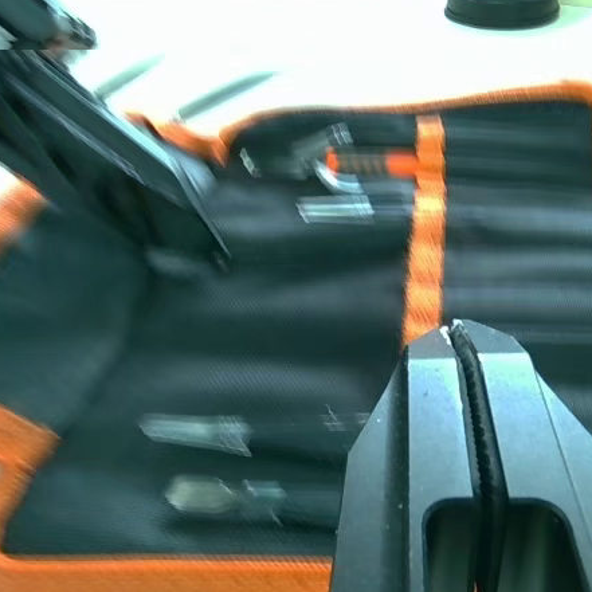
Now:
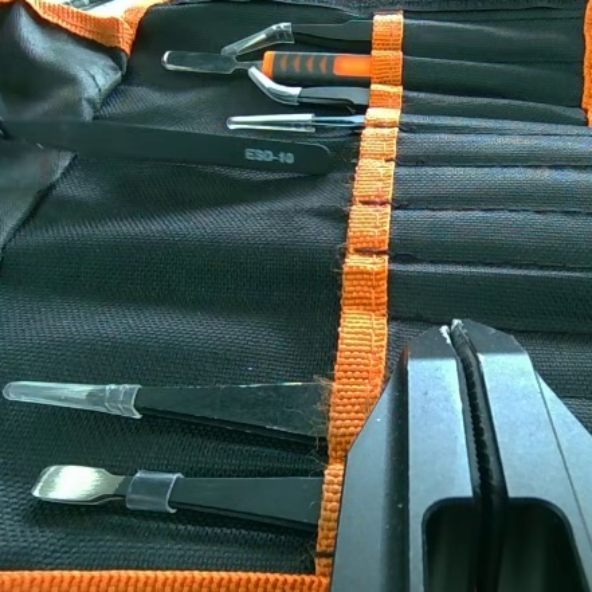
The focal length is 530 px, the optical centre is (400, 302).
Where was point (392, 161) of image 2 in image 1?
[439, 243]
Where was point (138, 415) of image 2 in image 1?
[249, 452]
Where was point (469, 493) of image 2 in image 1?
on the gripper
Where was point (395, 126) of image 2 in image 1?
[440, 213]
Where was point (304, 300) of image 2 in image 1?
[373, 360]
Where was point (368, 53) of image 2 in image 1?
[414, 153]
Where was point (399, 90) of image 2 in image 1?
[441, 183]
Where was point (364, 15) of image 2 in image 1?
[409, 124]
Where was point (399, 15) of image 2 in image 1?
[437, 127]
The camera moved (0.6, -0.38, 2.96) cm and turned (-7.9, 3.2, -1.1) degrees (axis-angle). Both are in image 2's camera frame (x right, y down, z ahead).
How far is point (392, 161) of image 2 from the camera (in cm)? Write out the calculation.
Same point in image 1: (439, 243)
Lens distortion: small
Without the rotation = (439, 243) rotated by (7.9, -3.2, 1.1) degrees = (412, 168)
Shift in x = 412 - 392 = 20 px
Pixels from centre = 412 - 400 = 12 px
Depth = (focal length × move right - pixels from centre × move ahead) / shift = (530 × 0.6 - 12 × 2.96) / 20 = (318 - 35.52) / 20 = 282.48 / 20 = 14.1 cm
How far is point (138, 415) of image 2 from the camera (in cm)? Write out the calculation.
Same point in image 1: (249, 452)
Lens distortion: small
Without the rotation = (249, 452) rotated by (7.9, -3.2, 1.1) degrees = (219, 374)
Shift in x = 219 - 138 = 81 px
Pixels from centre = 219 - 400 = -181 px
Depth = (focal length × move right - pixels from centre × move ahead) / shift = (530 × 0.6 - (-181) × 2.96) / 81 = (318 - (-535.76)) / 81 = 853.76 / 81 = 10.5 cm
